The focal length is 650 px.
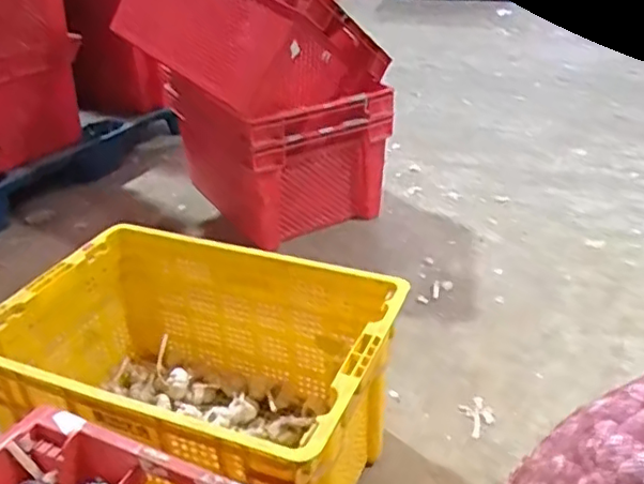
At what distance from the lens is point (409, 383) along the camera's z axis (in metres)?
1.319

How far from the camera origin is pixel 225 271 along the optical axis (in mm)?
1227

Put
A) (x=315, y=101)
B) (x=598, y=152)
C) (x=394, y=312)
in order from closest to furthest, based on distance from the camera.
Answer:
(x=394, y=312) → (x=315, y=101) → (x=598, y=152)

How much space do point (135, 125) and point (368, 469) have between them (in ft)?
5.219

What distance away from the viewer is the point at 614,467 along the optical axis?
689mm

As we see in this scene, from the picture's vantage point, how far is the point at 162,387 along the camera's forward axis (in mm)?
1245

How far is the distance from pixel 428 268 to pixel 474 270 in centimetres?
12.3

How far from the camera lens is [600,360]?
1.402 meters

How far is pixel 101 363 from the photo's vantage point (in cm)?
125.6

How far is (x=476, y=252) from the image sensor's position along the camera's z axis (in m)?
1.777

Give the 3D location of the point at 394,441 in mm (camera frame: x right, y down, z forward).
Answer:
(132, 364, 1186)

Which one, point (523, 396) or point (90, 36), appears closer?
point (523, 396)

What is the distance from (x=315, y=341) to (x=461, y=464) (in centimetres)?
33.9

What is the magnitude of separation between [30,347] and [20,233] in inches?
32.99

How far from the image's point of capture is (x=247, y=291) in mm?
1230

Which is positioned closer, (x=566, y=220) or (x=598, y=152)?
(x=566, y=220)

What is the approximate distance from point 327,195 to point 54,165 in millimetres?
850

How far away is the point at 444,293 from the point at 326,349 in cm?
49.4

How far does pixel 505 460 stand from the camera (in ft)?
3.741

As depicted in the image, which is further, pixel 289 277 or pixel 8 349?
pixel 289 277

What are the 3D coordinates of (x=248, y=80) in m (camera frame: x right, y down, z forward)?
(-0.186, -0.408, 1.645)

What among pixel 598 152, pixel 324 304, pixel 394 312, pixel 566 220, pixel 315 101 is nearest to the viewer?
pixel 394 312

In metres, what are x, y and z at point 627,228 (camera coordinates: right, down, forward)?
(0.872, -0.038, 1.857)
